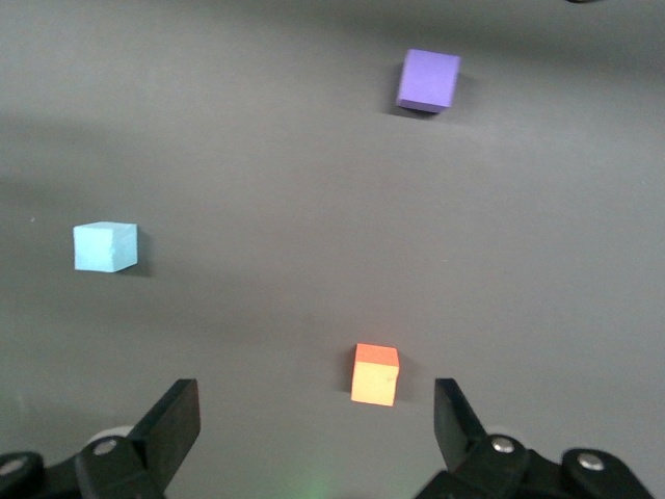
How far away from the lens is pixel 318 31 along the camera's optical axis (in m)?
0.55

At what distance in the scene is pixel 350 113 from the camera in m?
0.56

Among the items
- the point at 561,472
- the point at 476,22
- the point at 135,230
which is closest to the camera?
the point at 561,472

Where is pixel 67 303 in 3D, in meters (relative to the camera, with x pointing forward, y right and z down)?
(0.651, -0.438, 0.085)

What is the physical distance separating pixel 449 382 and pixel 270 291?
496mm

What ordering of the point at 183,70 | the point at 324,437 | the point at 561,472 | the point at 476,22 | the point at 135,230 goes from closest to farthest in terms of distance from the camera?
the point at 561,472, the point at 476,22, the point at 183,70, the point at 135,230, the point at 324,437

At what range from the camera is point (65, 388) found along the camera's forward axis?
680 mm

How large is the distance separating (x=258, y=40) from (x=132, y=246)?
35.6 cm

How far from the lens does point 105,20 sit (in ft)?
1.85

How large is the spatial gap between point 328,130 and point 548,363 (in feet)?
1.58

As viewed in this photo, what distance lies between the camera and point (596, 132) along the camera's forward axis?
0.55 metres

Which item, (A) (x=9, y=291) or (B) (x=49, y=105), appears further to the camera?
(A) (x=9, y=291)

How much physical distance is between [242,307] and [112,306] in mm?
216

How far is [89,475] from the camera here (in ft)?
0.31

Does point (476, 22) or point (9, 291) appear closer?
point (476, 22)

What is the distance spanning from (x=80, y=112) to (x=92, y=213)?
0.15 meters

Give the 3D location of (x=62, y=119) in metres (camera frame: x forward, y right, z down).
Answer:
(0.595, -0.407, -0.197)

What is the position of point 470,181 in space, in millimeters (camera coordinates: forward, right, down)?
(569, 191, -99)

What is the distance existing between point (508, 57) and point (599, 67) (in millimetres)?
119

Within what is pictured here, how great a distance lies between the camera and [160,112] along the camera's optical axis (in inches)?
22.95

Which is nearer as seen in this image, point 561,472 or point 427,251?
point 561,472

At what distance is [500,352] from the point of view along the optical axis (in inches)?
24.11

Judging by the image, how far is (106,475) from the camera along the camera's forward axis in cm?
9.3
